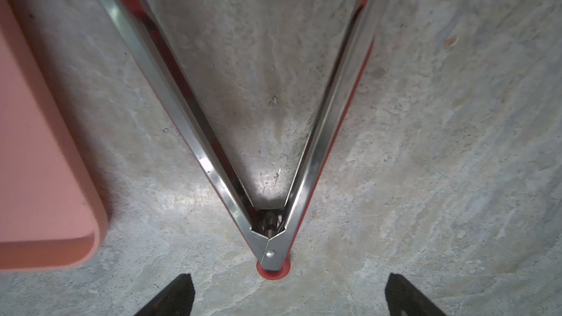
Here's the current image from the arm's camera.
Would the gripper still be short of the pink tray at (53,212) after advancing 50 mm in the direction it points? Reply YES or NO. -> NO
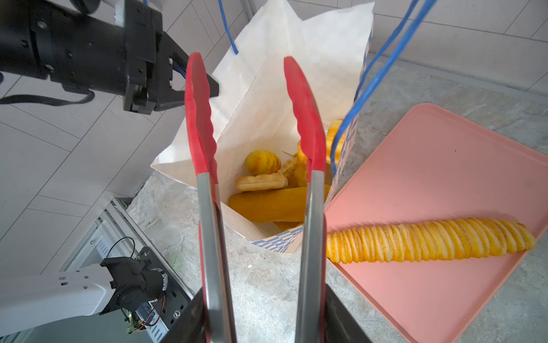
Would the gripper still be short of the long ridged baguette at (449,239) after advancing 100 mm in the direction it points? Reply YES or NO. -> YES
